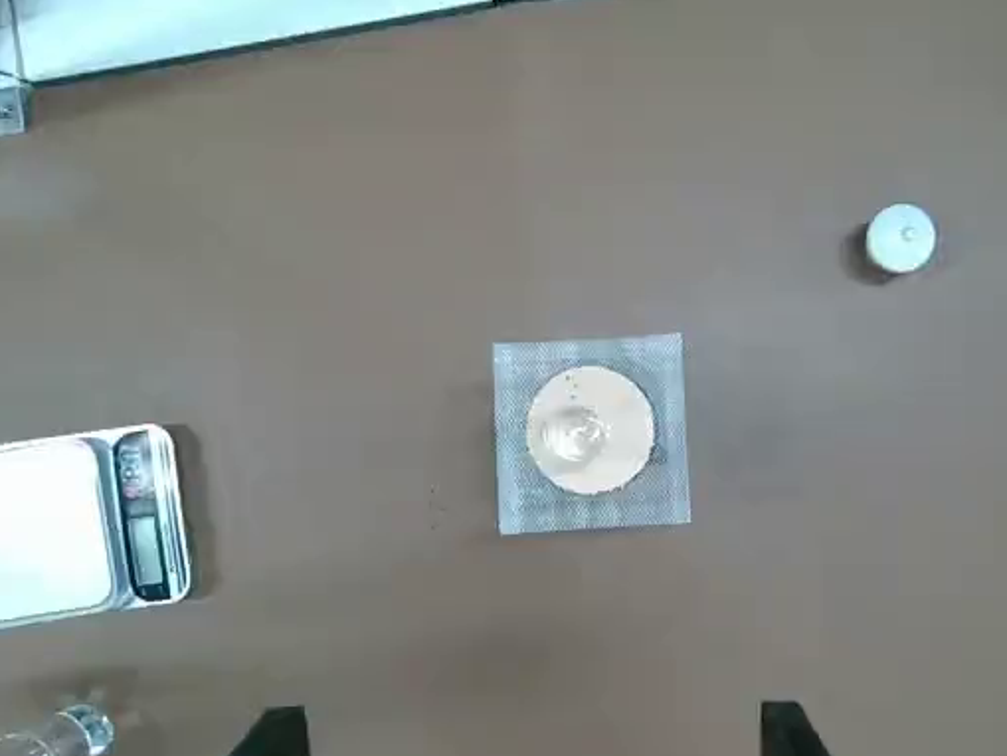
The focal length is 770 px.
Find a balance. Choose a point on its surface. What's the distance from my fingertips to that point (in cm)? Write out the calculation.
Where the fingertips would meet: at (542, 709), depth ≈ 15.6 cm
Balance: at (58, 527), depth ≈ 61.2 cm
Ahead = object depth - fingertip depth = 61.2 - 15.6 = 45.6 cm
Right of the fingertips ≈ -41.5 cm
Down from the fingertips ≈ 1.5 cm
Distance = √(ahead² + right² + down²) = √(45.6² + (-41.5)² + 1.5²) = 61.7 cm
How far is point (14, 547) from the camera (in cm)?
61.3
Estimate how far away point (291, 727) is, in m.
0.136
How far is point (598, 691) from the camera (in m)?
0.630
